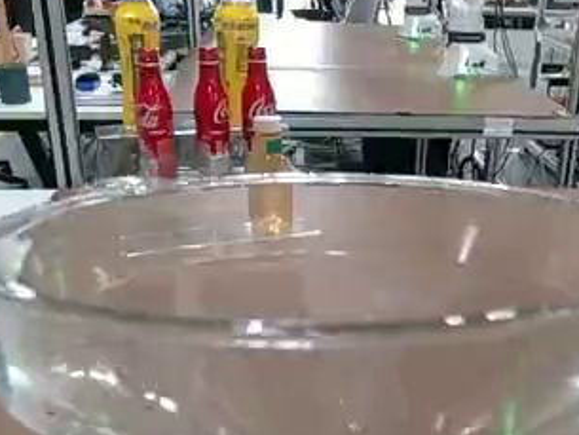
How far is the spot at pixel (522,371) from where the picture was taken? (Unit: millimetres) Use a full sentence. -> The distance between the lens and the spot at pixel (522,371) is 99 mm.
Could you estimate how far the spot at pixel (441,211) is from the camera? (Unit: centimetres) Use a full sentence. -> The spot at pixel (441,211) sits 20 cm from the camera.
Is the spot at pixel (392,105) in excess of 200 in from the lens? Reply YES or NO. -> NO
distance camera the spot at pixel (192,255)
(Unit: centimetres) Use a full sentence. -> Seen from the camera, the spot at pixel (192,255) lies at a depth of 19 cm.
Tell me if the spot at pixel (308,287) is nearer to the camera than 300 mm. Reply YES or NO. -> YES
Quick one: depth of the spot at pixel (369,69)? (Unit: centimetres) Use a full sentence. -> The spot at pixel (369,69) appears at a camera distance of 271 cm.
